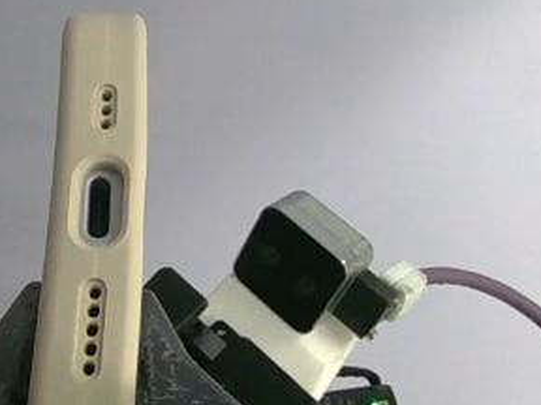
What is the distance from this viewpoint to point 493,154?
0.840 meters

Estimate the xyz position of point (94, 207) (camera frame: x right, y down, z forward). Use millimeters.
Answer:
(-22, 1, 98)

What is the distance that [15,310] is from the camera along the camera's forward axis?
4.72 inches

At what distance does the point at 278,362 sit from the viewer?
31.2 cm

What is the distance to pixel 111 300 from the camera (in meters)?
0.090

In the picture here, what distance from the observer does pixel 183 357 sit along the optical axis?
10.5 centimetres

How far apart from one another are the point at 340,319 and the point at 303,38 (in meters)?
0.563

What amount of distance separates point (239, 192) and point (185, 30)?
178 millimetres

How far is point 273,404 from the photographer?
11.73 inches

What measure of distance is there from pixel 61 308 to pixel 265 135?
0.758 metres

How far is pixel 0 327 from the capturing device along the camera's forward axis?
11.2cm

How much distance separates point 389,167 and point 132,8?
313mm

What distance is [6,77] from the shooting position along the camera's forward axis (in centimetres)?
85.1

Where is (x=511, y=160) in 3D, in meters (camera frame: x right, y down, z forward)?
(0.229, -0.041, 0.840)

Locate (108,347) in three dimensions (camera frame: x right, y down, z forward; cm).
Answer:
(-1.8, 1.6, 8.8)

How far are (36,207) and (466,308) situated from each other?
17.81 inches

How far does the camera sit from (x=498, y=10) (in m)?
0.841

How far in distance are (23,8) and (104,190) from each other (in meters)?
0.820
